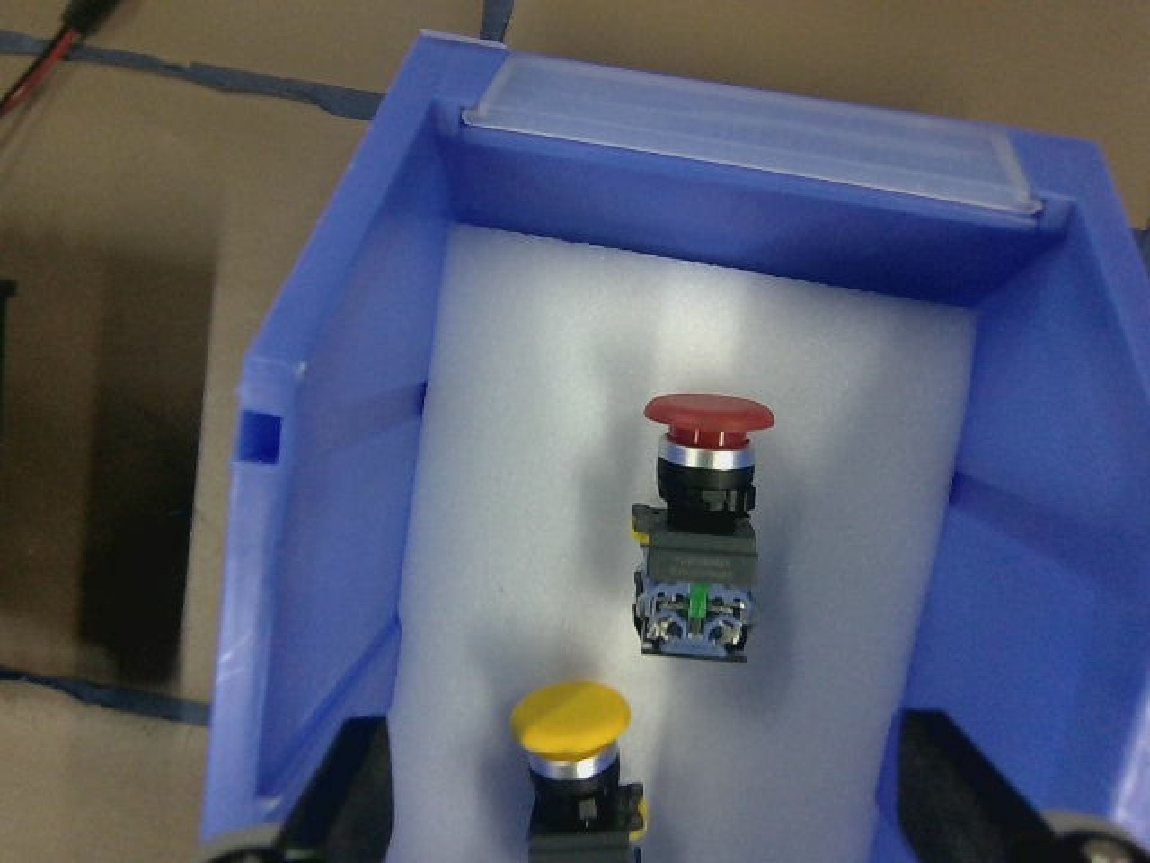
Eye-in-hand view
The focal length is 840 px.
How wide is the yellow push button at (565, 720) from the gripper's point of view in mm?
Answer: 37 millimeters
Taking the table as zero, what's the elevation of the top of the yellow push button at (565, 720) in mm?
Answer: 64 millimeters
